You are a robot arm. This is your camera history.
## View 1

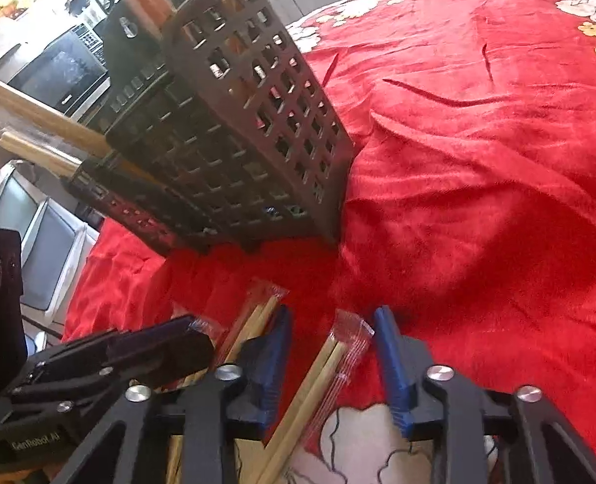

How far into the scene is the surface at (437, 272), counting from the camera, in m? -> 0.101 metres
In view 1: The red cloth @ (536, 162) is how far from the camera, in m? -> 0.086 metres
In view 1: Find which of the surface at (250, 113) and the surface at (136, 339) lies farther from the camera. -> The surface at (136, 339)
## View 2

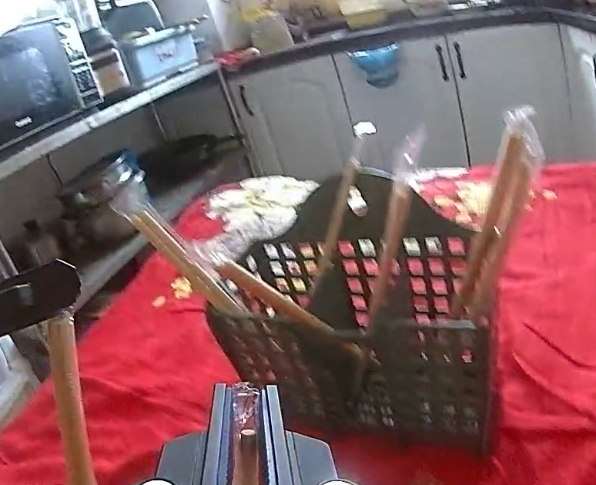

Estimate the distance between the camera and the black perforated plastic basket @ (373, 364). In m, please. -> 0.261 metres
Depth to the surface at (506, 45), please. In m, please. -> 1.391 metres
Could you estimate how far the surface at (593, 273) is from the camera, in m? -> 0.367 metres
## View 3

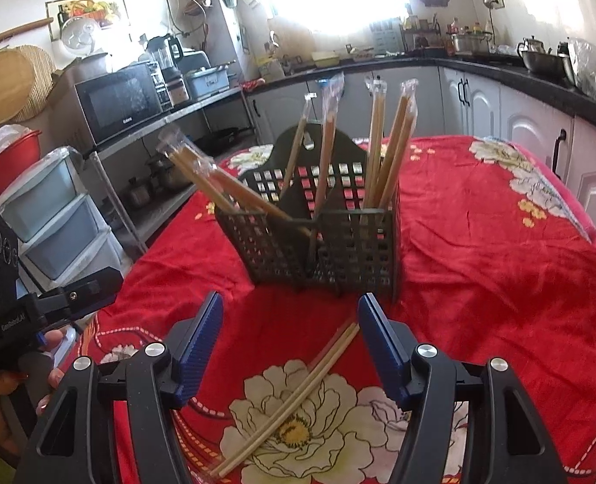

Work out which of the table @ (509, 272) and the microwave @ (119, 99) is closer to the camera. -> The table
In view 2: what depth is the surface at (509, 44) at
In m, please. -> 1.382 metres
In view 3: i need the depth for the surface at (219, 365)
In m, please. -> 0.235 metres
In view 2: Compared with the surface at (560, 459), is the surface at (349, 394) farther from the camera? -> Yes
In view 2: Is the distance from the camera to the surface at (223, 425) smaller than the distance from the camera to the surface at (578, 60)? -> Yes
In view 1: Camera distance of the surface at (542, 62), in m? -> 0.112 metres
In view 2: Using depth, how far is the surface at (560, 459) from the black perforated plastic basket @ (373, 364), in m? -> 0.133 metres
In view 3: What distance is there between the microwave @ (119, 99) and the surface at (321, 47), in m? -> 1.591 metres
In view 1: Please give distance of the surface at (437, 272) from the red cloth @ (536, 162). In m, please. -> 0.059 metres
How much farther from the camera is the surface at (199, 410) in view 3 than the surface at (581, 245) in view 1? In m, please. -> 0.127 metres
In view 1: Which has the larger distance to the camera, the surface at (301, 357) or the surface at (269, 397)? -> The surface at (301, 357)
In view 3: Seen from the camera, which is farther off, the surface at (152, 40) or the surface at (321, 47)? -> The surface at (321, 47)
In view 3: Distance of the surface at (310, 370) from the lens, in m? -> 0.211 metres
